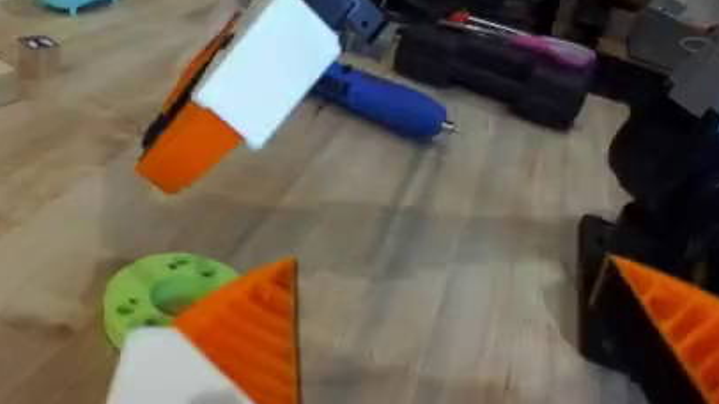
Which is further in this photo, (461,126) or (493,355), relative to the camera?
(461,126)

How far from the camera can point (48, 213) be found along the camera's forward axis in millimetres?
433

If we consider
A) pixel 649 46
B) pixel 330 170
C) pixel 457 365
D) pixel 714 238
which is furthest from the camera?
pixel 649 46

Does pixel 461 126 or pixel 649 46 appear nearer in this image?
pixel 461 126

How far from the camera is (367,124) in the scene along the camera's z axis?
685 millimetres

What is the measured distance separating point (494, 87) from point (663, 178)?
385 millimetres

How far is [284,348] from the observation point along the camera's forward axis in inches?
5.95

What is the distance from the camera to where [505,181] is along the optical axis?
651mm

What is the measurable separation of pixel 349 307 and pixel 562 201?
0.30m

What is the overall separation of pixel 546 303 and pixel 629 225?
0.09m

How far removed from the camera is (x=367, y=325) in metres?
0.42

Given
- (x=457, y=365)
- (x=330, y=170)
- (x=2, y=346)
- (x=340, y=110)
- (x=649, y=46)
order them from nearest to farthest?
(x=2, y=346), (x=457, y=365), (x=330, y=170), (x=340, y=110), (x=649, y=46)

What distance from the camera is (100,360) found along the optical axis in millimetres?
338

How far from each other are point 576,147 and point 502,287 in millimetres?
329

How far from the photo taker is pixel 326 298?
0.43 meters

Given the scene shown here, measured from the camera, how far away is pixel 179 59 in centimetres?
72.1

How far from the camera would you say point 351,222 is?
20.50 inches

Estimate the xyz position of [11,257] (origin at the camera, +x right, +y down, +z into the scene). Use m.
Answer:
(-0.219, 0.035, 0.387)

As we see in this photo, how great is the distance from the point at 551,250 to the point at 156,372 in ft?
1.55

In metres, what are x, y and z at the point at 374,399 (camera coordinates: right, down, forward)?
(0.009, 0.114, 0.366)

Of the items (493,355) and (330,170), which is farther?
(330,170)

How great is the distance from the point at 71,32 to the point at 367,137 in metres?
0.36

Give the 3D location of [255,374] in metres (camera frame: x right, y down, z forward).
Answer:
(-0.023, 0.039, 0.140)
